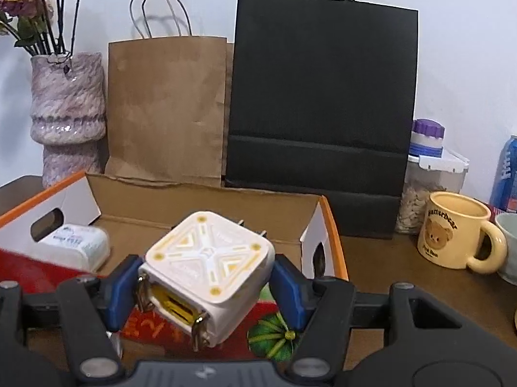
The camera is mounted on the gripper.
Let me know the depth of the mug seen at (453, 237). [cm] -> 37.7 cm
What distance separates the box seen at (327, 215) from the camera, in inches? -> 14.7 in
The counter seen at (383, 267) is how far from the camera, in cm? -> 40.2 cm
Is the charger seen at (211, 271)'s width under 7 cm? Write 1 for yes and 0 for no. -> 1
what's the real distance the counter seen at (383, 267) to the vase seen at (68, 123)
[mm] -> 505 mm
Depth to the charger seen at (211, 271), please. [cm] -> 12.0 cm
